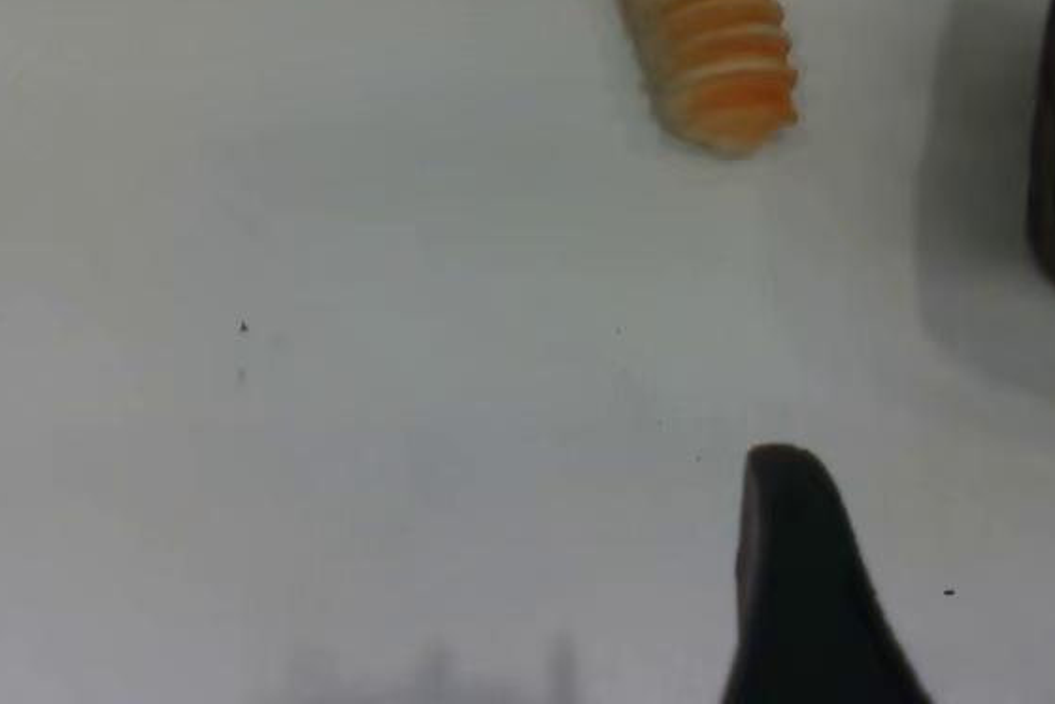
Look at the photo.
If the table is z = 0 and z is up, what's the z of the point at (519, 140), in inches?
0.0

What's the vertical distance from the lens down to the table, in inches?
18.3

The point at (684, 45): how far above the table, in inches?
1.5

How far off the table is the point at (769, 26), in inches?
1.4

